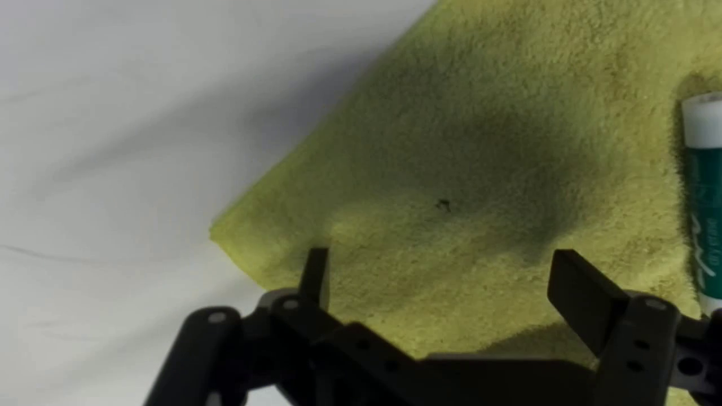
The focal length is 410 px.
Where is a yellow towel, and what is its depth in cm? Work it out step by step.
Location: (489, 158)
Edges: (262, 180), (682, 180)
Apparent size = 682 − 262 = 420 px
True size ≈ 17.1 cm
Depth = focal length × true size ÷ apparent size = 410 × 17.1 ÷ 420 = 16.7 cm
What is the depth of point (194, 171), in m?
0.160
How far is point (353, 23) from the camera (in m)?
0.148
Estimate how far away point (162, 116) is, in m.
0.154
